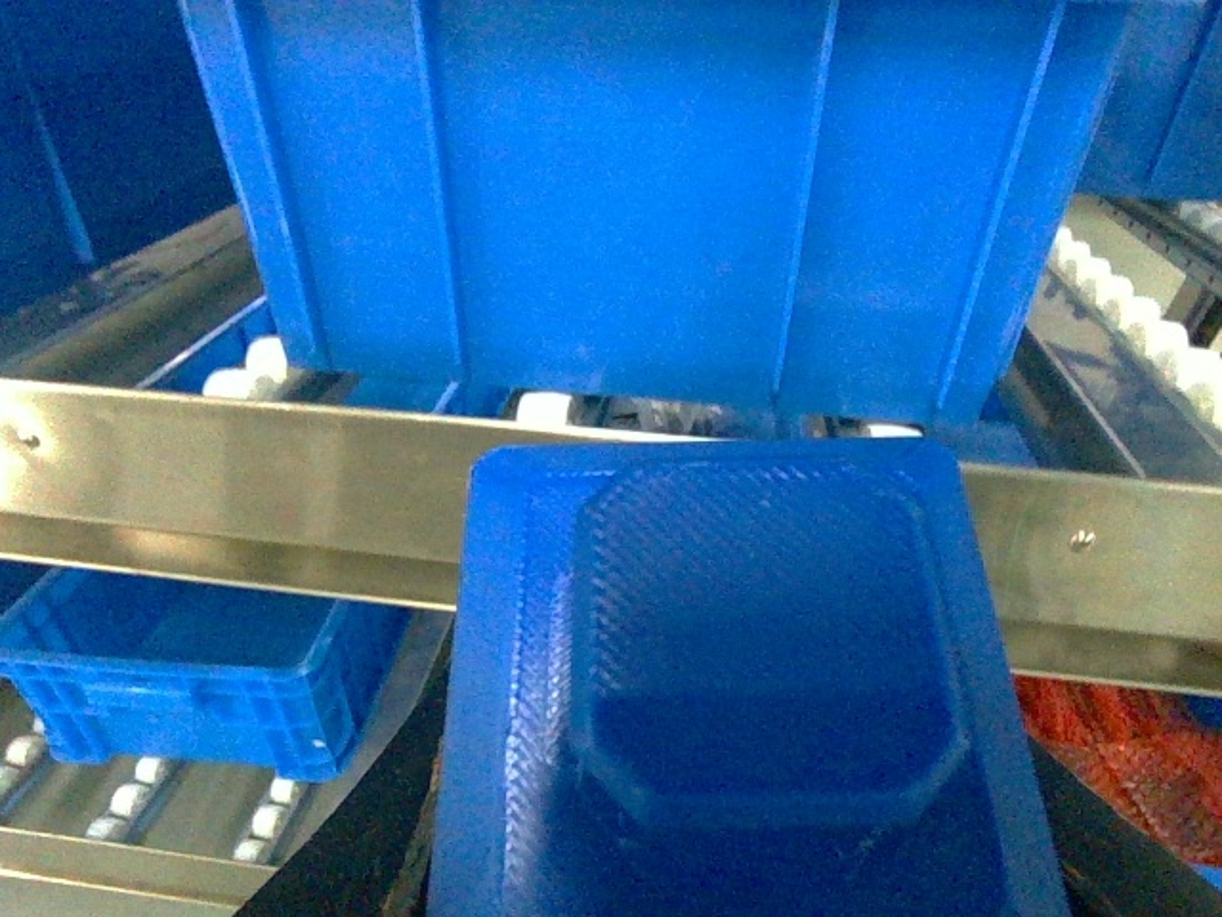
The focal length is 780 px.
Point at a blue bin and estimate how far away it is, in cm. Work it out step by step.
Location: (722, 705)
Endpoints: (453, 678), (1009, 678)
Span in pixels = 1009 - 453 = 556 px
Actual span ≈ 4.5 cm
Distance from the camera = focal length · actual span / span in pixels = 780 · 4.5 / 556 = 6.3 cm
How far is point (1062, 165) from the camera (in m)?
0.263
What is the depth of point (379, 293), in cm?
32.2
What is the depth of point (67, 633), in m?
0.775
